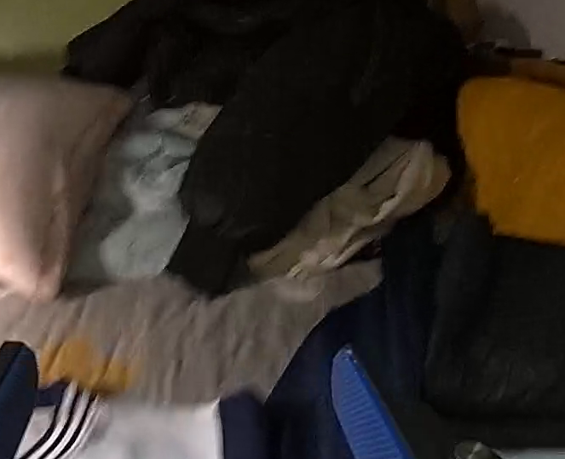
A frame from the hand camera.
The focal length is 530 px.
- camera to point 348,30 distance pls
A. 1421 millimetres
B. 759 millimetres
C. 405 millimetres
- B. 759 millimetres
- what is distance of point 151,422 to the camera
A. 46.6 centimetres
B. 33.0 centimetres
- A. 46.6 centimetres
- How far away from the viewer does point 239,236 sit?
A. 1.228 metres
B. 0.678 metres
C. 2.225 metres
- B. 0.678 metres
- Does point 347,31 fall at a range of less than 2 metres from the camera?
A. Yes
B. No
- A. Yes
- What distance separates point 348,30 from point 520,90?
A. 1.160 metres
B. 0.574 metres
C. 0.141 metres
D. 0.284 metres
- D. 0.284 metres
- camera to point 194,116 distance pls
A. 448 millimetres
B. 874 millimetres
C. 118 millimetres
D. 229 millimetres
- B. 874 millimetres
